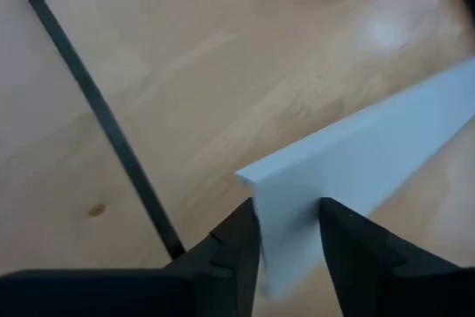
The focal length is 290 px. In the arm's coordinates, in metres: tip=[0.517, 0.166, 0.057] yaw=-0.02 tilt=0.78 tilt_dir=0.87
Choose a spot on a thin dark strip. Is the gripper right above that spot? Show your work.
Thin dark strip: pixel (98, 102)
Going straight down, the gripper lands at: (293, 210)
Offset right in the picture ~ -0.069 m
Offset up in the picture ~ 0.047 m
Picture right, in the arm's axes = (cos(yaw), sin(yaw)) = (cos(-0.02), sin(-0.02)) = (1.000, -0.020)
Picture up, in the arm's axes = (-sin(yaw), cos(yaw)) = (0.020, 1.000)
Move = offset right * picture right + offset up * picture up = -0.069 * (1.000, -0.020) + 0.047 * (0.020, 1.000) = (-0.068, 0.048) m
Target = tip + move = (0.517, 0.166) + (-0.068, 0.048) = (0.449, 0.214) m
Distance to move = sqrt((-0.068)**2 + 0.048**2) = 0.083 m
Lined up (within 0.02 m)? 0.083 >= 0.02, so no
